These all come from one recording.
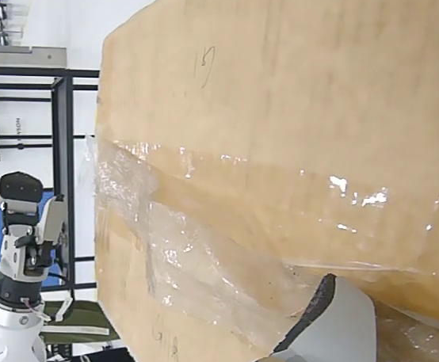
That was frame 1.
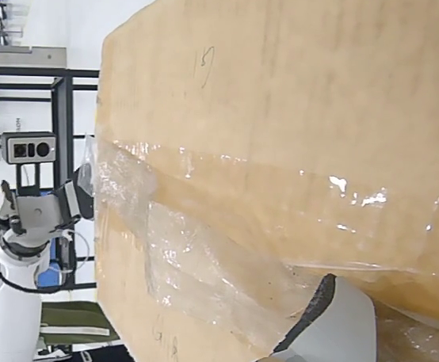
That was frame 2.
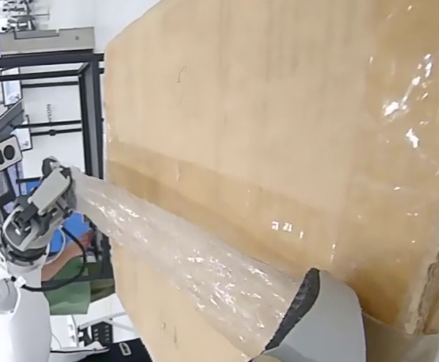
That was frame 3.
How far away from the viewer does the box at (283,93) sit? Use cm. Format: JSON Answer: {"value_cm": 13.8}
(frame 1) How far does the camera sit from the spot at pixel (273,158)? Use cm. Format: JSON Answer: {"value_cm": 13.7}
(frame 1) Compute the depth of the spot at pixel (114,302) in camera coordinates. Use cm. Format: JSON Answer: {"value_cm": 31.2}
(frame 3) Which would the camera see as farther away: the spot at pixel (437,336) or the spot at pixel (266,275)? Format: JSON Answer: {"value": "spot at pixel (266,275)"}
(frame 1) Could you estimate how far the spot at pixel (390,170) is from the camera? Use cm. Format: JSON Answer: {"value_cm": 11.3}
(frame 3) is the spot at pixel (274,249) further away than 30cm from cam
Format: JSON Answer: {"value": false}
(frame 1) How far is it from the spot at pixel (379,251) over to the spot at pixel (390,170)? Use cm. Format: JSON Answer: {"value_cm": 2.1}
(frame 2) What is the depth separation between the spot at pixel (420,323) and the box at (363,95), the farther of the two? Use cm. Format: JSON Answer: {"value_cm": 2.3}
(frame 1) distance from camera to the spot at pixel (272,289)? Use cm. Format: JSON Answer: {"value_cm": 13.6}
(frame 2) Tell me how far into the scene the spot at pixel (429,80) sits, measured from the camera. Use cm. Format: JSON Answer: {"value_cm": 10.4}
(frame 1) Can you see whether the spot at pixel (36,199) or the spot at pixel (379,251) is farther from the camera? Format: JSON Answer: {"value": "spot at pixel (36,199)"}
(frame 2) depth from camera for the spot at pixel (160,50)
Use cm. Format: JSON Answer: {"value_cm": 22.7}
